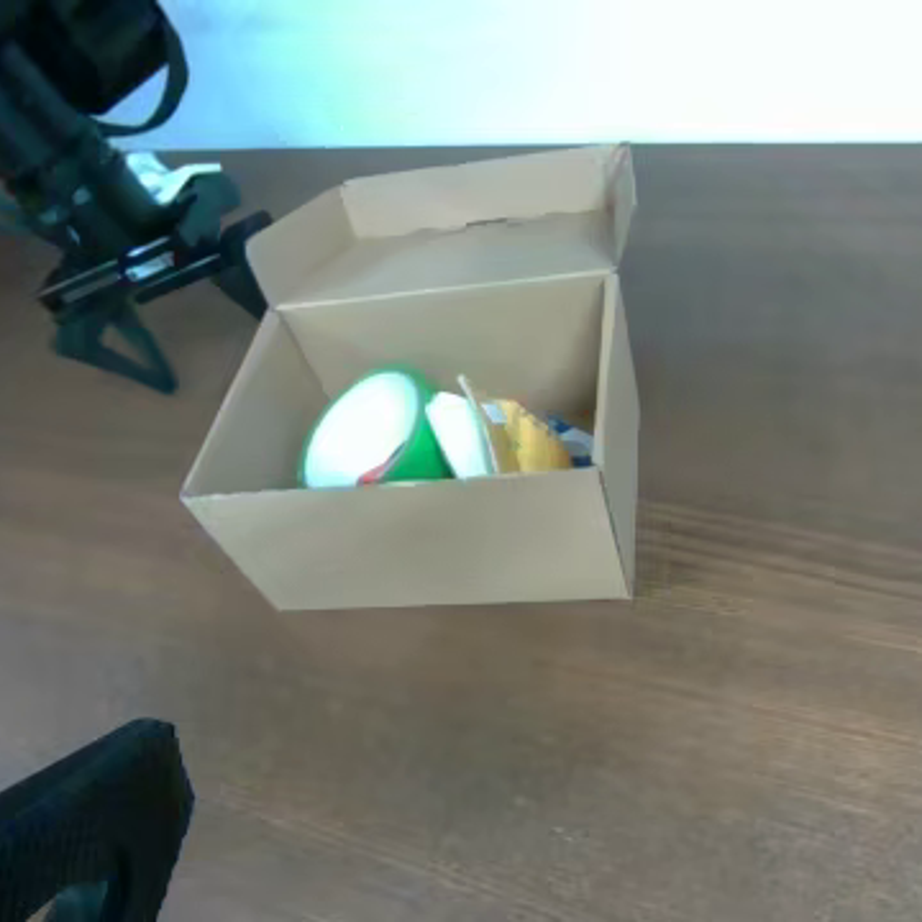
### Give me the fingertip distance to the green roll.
342 millimeters

